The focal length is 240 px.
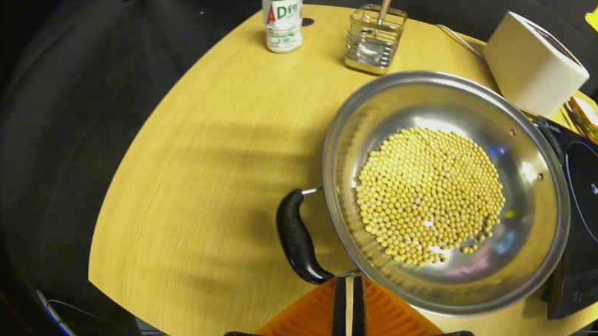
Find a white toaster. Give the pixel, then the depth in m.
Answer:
(532,62), 0.203 m

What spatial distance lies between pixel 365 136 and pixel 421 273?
0.547 ft

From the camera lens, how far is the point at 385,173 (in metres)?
0.237

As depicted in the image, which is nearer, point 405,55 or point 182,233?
point 182,233

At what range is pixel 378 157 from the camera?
24.5 centimetres

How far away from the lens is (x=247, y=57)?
14.71 inches

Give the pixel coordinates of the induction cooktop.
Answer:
(591, 211)

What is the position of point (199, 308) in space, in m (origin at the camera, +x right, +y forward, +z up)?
(-0.113, 0.190, -0.157)

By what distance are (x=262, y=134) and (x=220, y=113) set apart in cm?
7.8

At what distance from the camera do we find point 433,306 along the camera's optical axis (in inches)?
5.15

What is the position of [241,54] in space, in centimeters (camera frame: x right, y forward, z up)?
(-11.4, 38.0, 22.6)

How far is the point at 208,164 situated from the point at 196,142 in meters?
0.045

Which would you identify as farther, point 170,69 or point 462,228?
point 170,69

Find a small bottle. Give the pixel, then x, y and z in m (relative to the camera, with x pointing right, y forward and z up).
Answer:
(282, 7), at (-0.043, 0.283, 0.270)

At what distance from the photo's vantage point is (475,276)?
0.162 m

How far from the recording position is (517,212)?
0.611 ft

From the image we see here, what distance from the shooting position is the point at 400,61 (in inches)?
14.09

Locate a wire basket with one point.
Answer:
(375,36)

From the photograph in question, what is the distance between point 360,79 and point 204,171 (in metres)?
0.261

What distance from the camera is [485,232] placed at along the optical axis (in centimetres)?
19.3

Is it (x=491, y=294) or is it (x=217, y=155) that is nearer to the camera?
(x=491, y=294)
